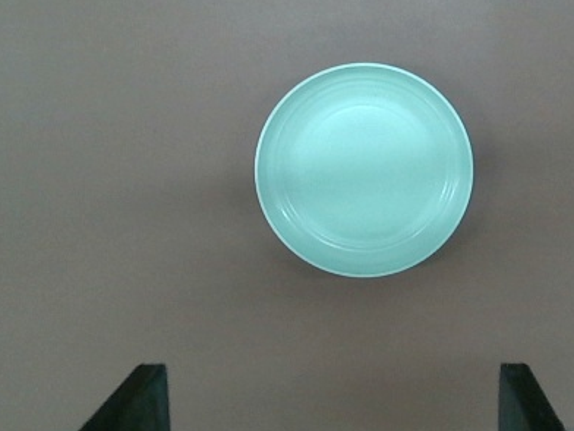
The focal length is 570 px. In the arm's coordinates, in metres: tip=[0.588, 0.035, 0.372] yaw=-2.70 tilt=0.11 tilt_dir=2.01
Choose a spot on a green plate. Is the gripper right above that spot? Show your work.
Green plate: pixel (363, 159)
Going straight down, the gripper lands at: (359, 149)
Offset right in the picture ≈ 0.004 m
Offset up in the picture ≈ -0.008 m
Picture right, in the arm's axes = (cos(yaw), sin(yaw)) = (cos(-2.70), sin(-2.70)) = (-0.904, -0.427)
Picture up, in the arm's axes = (-sin(yaw), cos(yaw)) = (0.427, -0.904)
Move = offset right * picture right + offset up * picture up = 0.004 * (-0.904, -0.427) + (-0.008) * (0.427, -0.904) = (-0.007, 0.006) m
New position = tip + move = (0.588, 0.035) + (-0.007, 0.006) = (0.581, 0.041) m
Distance to move = sqrt((-0.007)^2 + 0.006^2) = 0.009 m
Lined up (within 0.02 m)? 0.009 < 0.02, so yes
